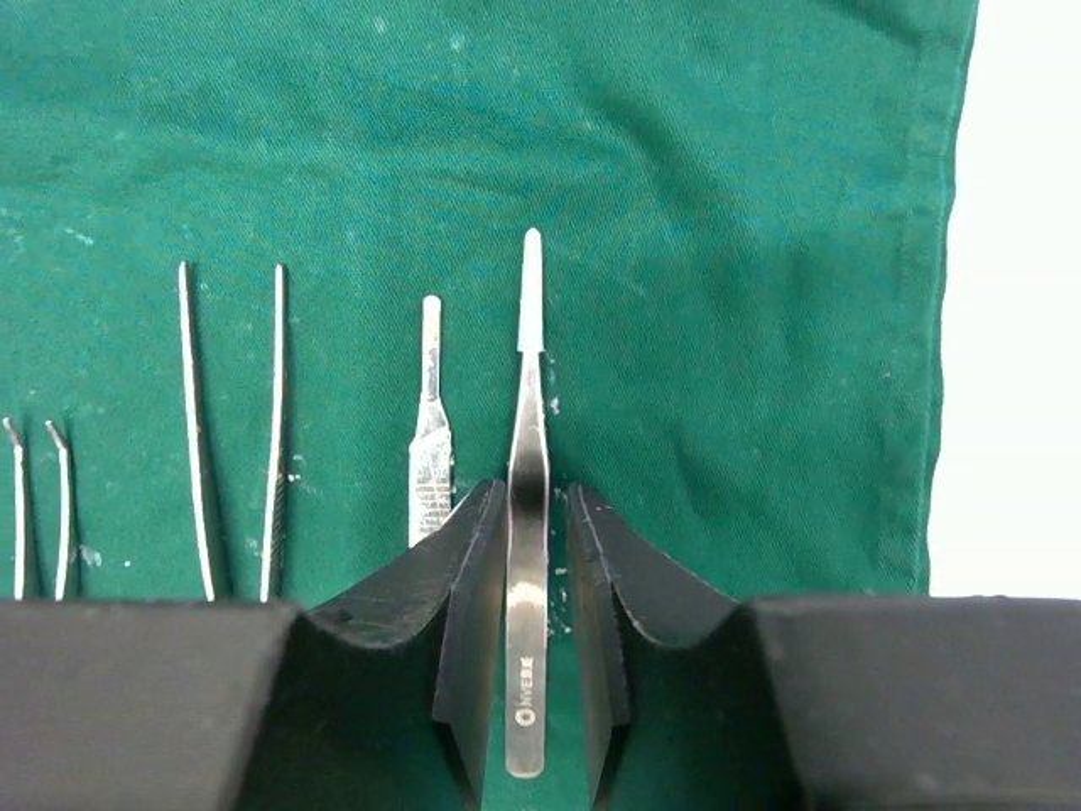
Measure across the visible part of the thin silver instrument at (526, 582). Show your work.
Actual size ≈ 13.0 cm
Edge pixels: (523, 778), (533, 230)
Size in pixels = sqrt((533 - 523)^2 + (778 - 230)^2) = 548 px
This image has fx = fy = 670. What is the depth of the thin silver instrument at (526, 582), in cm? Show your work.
Distance from the camera = focal length * actual size / size in pixels = 670 * 13.0 / 548 = 15.9 cm
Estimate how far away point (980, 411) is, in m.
0.158
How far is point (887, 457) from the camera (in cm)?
15.5
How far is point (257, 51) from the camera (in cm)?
13.6
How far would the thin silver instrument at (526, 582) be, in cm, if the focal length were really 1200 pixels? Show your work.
Distance from the camera = focal length * actual size / size in pixels = 1200 * 13.0 / 548 = 28.5 cm
